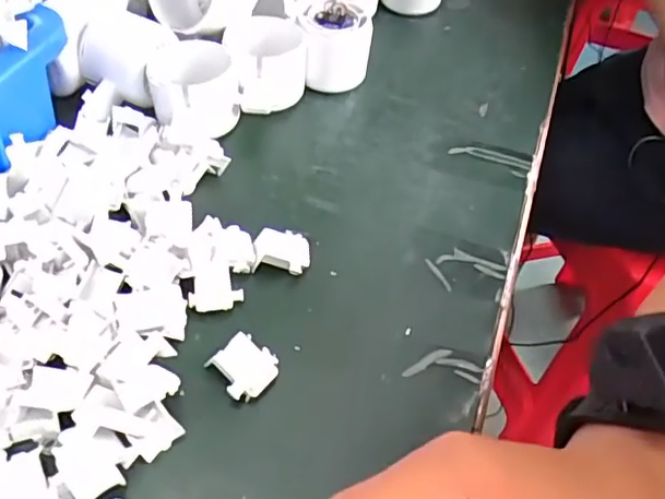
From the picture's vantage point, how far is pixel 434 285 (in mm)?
375

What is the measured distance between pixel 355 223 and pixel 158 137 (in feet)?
0.45

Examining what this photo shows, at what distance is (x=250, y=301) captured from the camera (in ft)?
1.16

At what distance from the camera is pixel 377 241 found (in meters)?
0.40

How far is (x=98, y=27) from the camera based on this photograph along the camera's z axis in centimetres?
43.6

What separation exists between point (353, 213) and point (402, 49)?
0.20m

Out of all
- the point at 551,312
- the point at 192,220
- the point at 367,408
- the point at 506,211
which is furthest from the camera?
the point at 551,312

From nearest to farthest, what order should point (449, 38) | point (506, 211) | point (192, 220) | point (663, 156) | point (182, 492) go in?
point (182, 492)
point (192, 220)
point (506, 211)
point (449, 38)
point (663, 156)

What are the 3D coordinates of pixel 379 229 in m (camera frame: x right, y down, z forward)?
(0.030, -0.013, 0.405)

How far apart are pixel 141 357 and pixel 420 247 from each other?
7.02 inches

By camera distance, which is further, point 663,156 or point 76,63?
point 663,156

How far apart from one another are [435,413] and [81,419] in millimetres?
168

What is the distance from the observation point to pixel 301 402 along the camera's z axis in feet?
1.05

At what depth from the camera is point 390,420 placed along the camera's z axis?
1.033ft

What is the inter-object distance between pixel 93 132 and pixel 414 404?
0.27 metres

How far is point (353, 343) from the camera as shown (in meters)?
0.34

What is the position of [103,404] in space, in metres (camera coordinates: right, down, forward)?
(-0.105, 0.071, 0.289)

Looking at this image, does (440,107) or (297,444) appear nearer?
(297,444)

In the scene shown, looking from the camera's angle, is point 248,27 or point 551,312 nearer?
point 248,27

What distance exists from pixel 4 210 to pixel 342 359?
202 millimetres

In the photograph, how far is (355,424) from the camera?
314 millimetres

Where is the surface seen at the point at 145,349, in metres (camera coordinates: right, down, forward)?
(-0.094, 0.051, 0.318)

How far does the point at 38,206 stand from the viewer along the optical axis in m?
0.36
